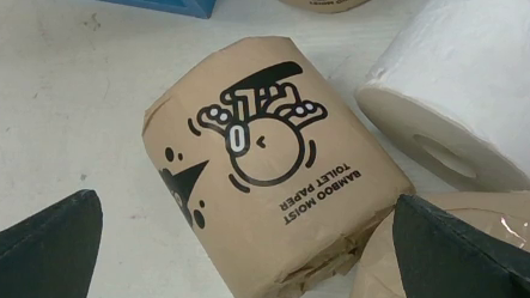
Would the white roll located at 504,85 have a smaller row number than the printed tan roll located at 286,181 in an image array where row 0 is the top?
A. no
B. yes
B. yes
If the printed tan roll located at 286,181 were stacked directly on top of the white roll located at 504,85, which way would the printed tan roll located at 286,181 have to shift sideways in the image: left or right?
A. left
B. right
B. right
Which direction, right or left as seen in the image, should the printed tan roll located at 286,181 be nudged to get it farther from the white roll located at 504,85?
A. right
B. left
B. left
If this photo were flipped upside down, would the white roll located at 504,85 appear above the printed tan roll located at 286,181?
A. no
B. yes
A. no
